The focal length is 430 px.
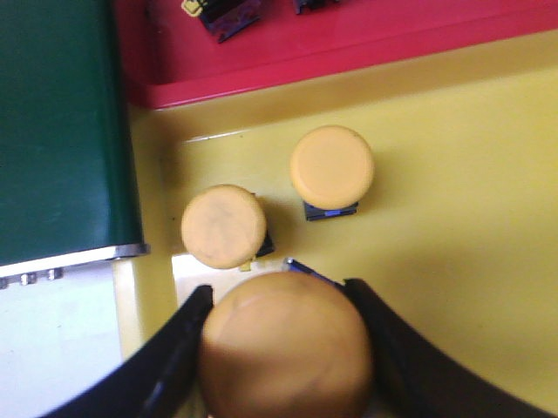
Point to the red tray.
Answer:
(349, 39)

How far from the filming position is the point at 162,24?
287 millimetres

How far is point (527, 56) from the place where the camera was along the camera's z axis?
0.26 meters

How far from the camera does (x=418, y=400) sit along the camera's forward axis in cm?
6.4

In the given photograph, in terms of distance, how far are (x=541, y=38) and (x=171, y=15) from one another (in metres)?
0.23

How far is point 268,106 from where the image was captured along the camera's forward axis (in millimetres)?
262

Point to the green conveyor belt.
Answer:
(62, 123)

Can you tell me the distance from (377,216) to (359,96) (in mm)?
75

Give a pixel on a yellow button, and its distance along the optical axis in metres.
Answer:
(287, 344), 0.084 metres

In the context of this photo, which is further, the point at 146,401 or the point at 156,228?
the point at 156,228

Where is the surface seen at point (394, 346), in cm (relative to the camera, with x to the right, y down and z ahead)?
(2.2, 2.7, 8.0)

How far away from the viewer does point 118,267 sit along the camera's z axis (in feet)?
0.79

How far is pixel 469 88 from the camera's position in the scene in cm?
26.9

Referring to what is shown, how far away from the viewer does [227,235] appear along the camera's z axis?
0.19 meters

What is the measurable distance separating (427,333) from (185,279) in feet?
0.48

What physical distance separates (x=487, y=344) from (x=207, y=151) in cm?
20.2

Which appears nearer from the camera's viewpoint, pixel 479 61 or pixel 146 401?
pixel 146 401

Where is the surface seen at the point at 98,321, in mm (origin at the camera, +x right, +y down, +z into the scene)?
(-111, 77, 270)

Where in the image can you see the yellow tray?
[462,199]

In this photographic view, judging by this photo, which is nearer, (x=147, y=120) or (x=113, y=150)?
(x=113, y=150)

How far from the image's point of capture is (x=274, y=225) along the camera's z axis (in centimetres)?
26.5
